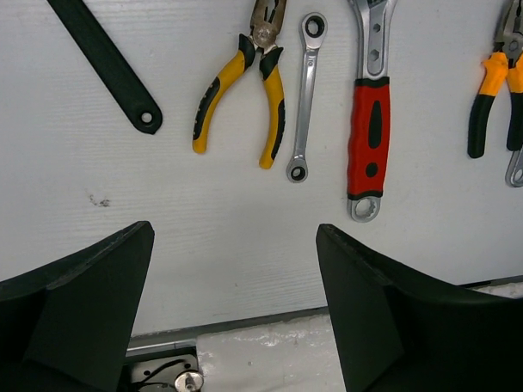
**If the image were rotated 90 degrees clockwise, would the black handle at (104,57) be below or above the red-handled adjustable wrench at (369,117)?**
above

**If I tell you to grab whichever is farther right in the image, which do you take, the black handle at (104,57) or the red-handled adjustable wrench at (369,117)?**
the red-handled adjustable wrench

